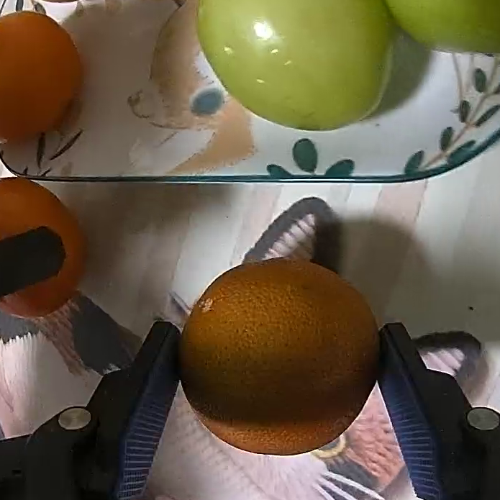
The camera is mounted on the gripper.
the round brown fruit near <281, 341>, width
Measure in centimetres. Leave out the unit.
4.8
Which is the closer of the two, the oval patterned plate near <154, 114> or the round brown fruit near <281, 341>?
round brown fruit
